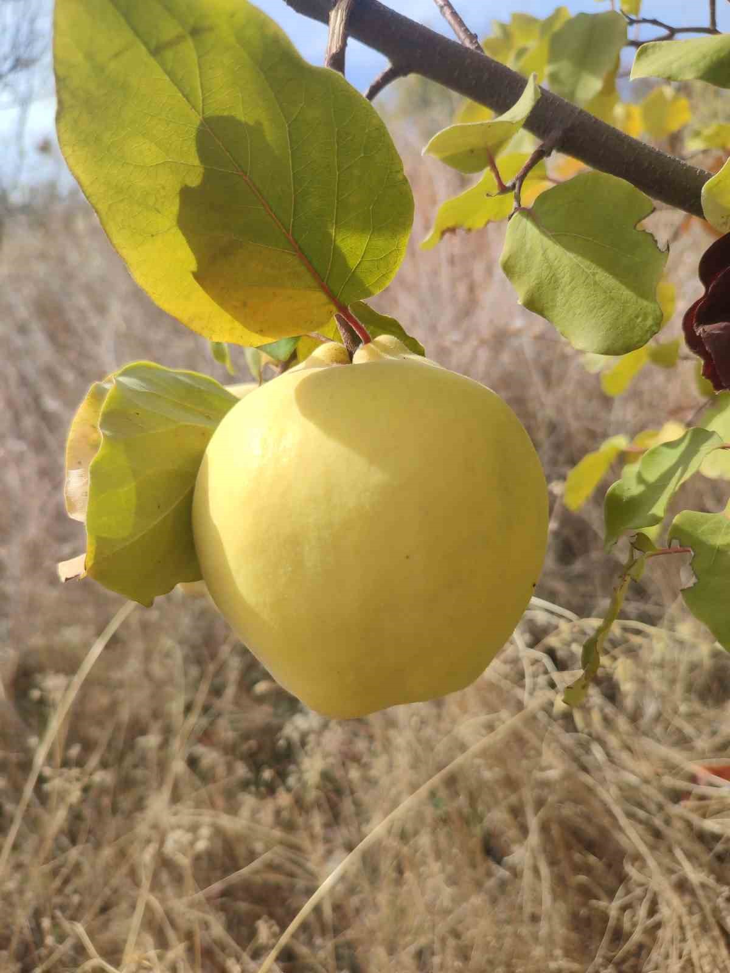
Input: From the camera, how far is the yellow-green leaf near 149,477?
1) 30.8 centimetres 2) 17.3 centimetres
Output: 1
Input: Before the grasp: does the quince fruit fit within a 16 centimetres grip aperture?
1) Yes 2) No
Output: 1
